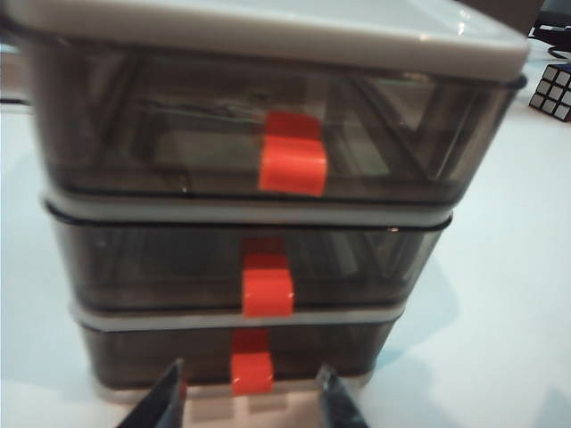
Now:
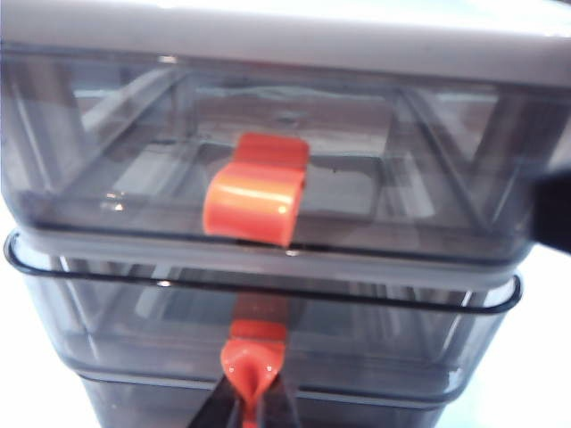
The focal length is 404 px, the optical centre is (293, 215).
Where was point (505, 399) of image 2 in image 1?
[415, 325]
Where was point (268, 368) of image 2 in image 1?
moved
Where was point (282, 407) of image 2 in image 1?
on the gripper
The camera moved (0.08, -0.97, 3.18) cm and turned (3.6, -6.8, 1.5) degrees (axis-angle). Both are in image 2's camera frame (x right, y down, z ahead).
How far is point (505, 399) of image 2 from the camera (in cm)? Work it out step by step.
Same point in image 1: (415, 325)
Lens distortion: small
Without the rotation = (415, 325) rotated by (-3.6, 6.8, -1.5) degrees = (476, 354)
Parallax in y = 354 - 399 = -45 px
Pixels from centre = 354 - 215 = 139 px
Depth = (focal length · move down - pixels from centre · move ahead) / parallax = (404 · (-0.97) - 139 · 3.18) / (-45) = (-391.88 - 442.02) / (-45) = -833.9 / (-45) = 18.5 cm
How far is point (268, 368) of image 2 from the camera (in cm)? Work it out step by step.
Same point in image 1: it moved, so can't triangulate
Depth ≈ 8.9 cm
